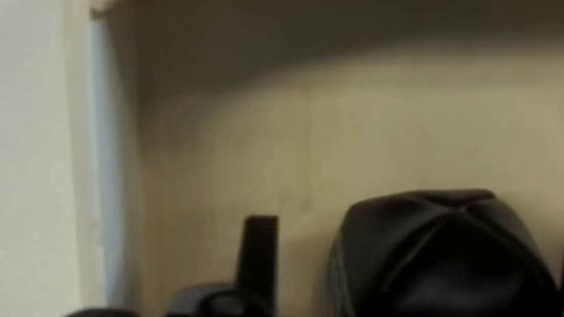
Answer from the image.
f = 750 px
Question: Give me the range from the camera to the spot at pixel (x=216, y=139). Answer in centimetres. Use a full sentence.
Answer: The z-distance from the camera to the spot at pixel (x=216, y=139) is 19.5 centimetres.

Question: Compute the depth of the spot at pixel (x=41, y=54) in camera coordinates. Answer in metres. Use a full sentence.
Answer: Relative to the camera, the spot at pixel (x=41, y=54) sits at a depth of 0.187 metres.

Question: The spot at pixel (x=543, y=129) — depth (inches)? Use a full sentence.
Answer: Along the camera's viewing axis, the spot at pixel (x=543, y=129) is 7.9 inches out.

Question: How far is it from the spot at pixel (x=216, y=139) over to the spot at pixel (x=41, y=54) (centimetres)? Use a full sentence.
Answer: A straight line from the spot at pixel (x=216, y=139) to the spot at pixel (x=41, y=54) would be 4.8 centimetres long.

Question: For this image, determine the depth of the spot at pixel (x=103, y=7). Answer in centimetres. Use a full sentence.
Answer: The distance between the lens and the spot at pixel (x=103, y=7) is 12.6 centimetres.

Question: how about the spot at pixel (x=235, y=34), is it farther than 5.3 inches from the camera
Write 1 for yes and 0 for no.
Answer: 1

